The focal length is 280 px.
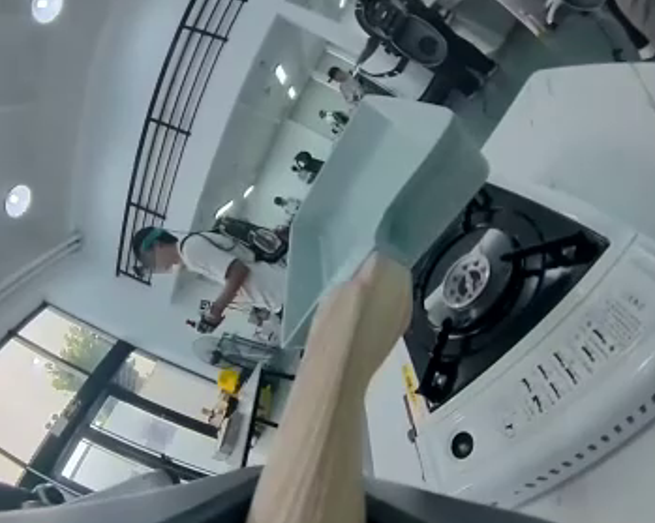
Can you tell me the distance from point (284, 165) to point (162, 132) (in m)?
2.115

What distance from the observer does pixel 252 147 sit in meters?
4.855

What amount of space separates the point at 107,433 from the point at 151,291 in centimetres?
296.9

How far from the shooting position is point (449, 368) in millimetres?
259

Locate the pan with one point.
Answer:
[378,203]

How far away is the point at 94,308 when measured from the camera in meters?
4.177

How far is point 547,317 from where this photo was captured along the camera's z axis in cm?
19.6

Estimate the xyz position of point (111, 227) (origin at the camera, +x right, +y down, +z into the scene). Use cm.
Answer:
(-396.7, -79.1, 447.2)

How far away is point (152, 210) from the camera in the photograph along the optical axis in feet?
14.507

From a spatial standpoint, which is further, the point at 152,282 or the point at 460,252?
the point at 152,282

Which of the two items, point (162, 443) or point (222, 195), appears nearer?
point (162, 443)

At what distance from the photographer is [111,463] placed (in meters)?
2.475

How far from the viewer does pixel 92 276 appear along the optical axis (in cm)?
457.9

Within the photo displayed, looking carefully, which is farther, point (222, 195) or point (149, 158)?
point (222, 195)

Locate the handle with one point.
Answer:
[321,448]

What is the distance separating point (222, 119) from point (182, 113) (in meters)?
0.634

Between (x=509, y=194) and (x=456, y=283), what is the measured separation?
124 mm

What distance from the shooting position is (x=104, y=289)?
14.842 feet

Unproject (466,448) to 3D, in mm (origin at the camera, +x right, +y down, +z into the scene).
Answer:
(118, 147, 189)
